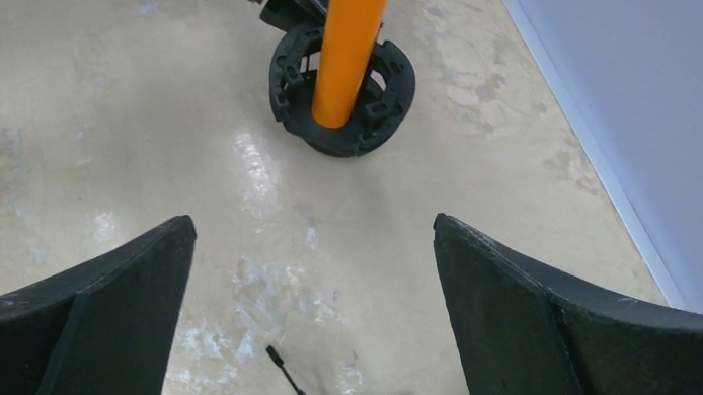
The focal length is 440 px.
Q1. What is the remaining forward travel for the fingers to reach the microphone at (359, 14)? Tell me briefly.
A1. Something like 16.2 centimeters.

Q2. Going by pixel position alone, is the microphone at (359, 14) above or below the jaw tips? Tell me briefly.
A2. The microphone at (359, 14) appears above the jaw tips in the 2D image.

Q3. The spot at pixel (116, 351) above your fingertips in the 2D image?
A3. No.

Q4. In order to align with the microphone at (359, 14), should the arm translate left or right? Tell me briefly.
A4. Right, judging by the image.

